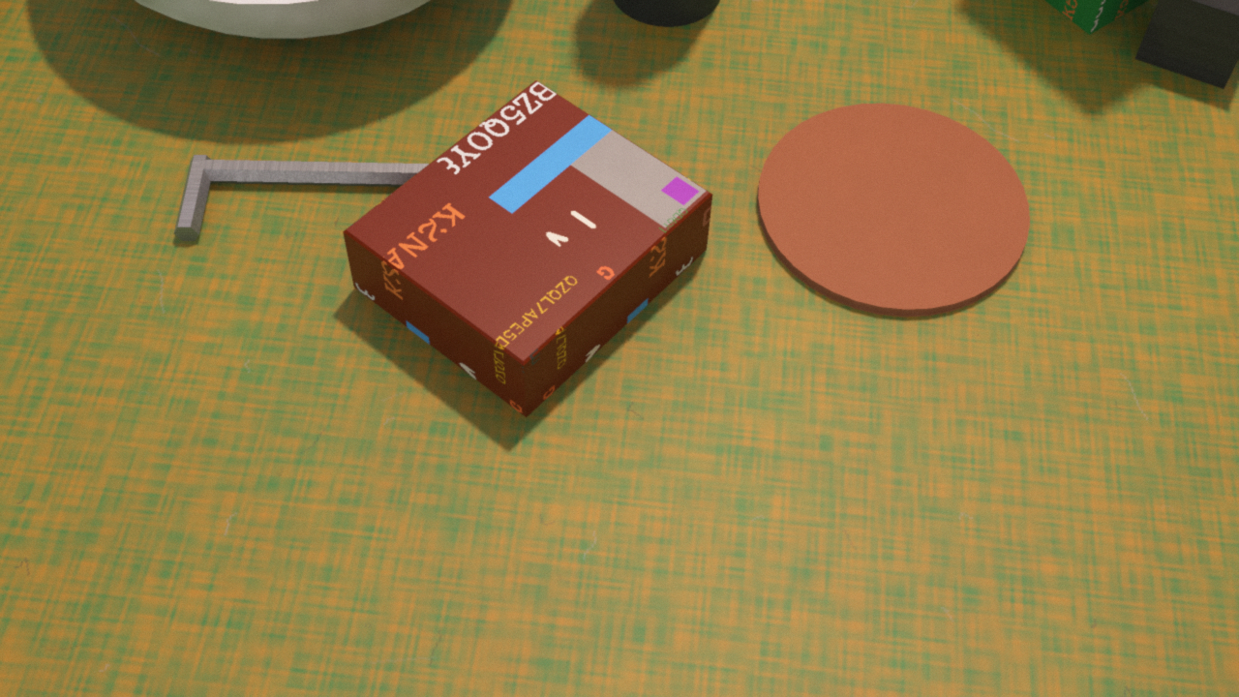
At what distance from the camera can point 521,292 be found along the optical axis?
44.0 cm

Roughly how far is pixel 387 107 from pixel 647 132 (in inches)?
3.58

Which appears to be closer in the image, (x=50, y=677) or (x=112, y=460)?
(x=50, y=677)

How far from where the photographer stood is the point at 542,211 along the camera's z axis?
459 millimetres

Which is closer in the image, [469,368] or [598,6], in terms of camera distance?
[469,368]

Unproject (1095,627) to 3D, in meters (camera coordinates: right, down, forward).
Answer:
(0.132, 0.077, 0.414)

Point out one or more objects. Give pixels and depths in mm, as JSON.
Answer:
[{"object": "coaster", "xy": [892, 209], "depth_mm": 495}, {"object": "hex key", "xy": [277, 175], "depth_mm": 496}]

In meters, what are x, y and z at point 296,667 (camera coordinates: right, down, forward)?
(-0.087, 0.086, 0.402)

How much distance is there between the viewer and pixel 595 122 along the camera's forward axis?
48.1cm

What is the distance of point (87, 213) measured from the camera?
1.613 ft

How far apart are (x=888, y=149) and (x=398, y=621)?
0.232 metres

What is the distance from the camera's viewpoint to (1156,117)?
1.733ft

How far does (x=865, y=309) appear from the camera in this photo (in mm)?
475

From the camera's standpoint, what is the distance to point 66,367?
0.456 meters

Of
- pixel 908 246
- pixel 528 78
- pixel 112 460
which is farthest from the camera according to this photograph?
pixel 528 78

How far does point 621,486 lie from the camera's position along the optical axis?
437mm

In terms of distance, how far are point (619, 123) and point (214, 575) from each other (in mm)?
209

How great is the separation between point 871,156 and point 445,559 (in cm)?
20.3
